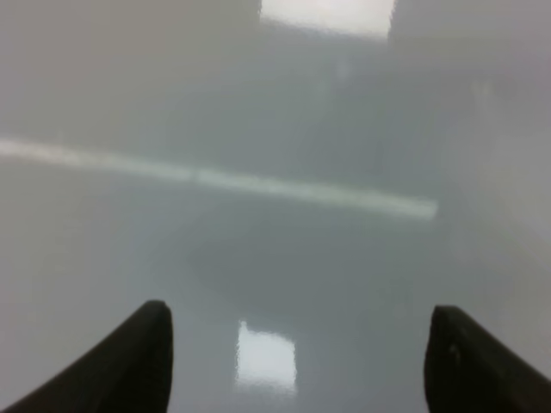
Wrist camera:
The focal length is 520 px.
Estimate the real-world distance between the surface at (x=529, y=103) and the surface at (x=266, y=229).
12.3 cm
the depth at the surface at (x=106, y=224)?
23.5 cm
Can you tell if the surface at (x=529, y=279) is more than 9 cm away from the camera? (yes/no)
yes
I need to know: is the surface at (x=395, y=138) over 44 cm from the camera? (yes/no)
no
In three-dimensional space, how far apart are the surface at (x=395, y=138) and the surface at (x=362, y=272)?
6.0 cm
